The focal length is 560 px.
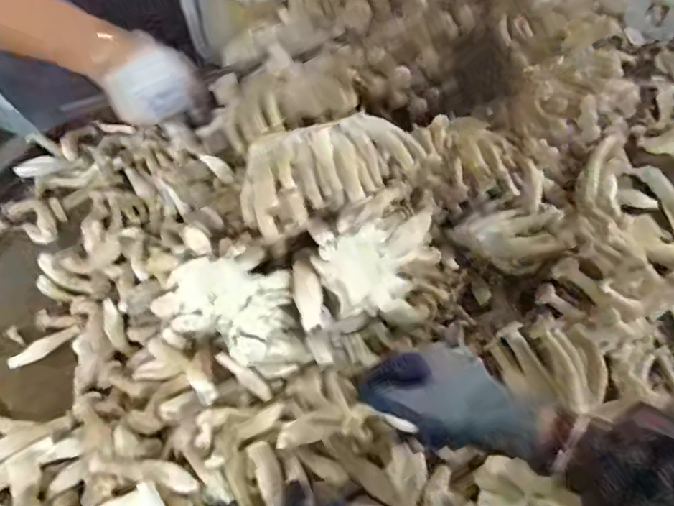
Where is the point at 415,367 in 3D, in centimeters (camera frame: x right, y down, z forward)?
(6.2, 9.0, 43.7)

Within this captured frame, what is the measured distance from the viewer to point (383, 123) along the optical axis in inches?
21.23

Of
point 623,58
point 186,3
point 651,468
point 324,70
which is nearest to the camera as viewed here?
point 651,468

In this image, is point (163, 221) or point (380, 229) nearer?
point (380, 229)

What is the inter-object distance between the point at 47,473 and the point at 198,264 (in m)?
0.250

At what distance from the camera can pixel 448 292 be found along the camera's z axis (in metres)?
0.598

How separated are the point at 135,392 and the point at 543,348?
405 millimetres

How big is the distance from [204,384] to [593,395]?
35.7 cm

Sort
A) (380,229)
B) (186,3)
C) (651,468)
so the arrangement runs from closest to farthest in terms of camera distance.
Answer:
(651,468)
(380,229)
(186,3)

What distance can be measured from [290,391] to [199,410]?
89mm

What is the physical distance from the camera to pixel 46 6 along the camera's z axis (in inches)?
20.33

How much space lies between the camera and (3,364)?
62.1 cm

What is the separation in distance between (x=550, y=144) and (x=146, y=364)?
528 millimetres

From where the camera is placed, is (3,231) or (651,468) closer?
(651,468)

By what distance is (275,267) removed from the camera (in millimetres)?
595

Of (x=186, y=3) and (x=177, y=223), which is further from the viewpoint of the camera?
(x=186, y=3)

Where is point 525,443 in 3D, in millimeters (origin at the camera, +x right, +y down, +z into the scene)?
(130, 131, 385)

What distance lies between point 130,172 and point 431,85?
401 millimetres

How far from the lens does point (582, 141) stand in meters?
0.685

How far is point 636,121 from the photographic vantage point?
754 millimetres

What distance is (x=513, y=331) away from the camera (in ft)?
1.787

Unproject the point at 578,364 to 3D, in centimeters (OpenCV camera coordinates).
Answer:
(21.9, 10.1, 50.4)

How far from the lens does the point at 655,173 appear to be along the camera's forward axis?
0.711 meters
